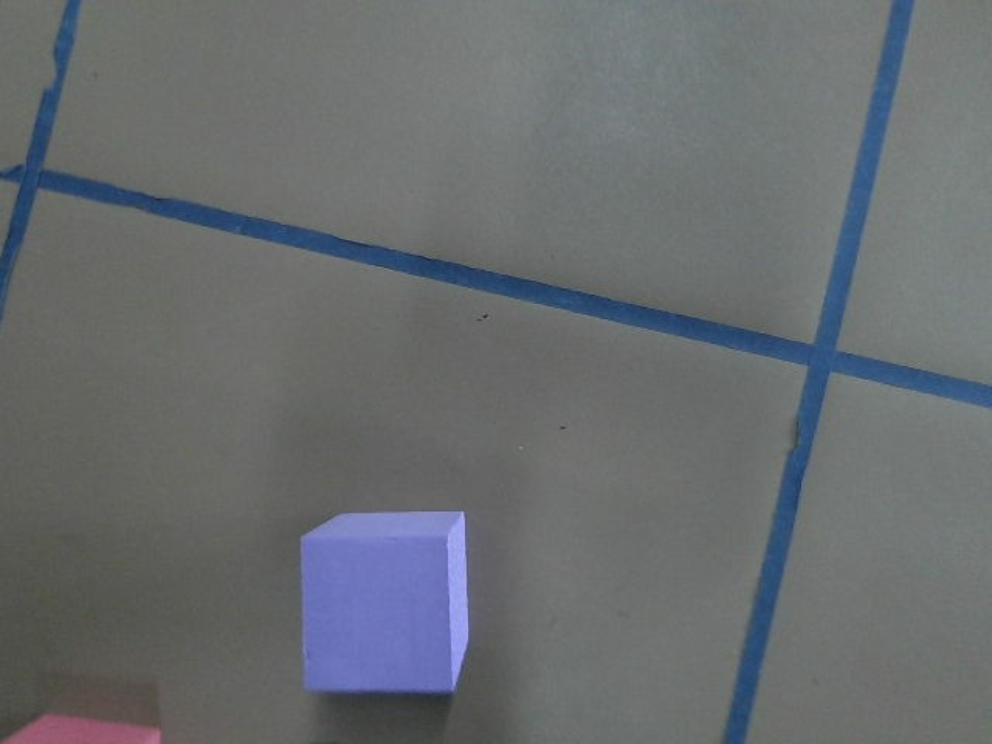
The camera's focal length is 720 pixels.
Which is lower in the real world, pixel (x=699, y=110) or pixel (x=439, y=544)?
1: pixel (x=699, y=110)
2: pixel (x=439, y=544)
1: pixel (x=699, y=110)
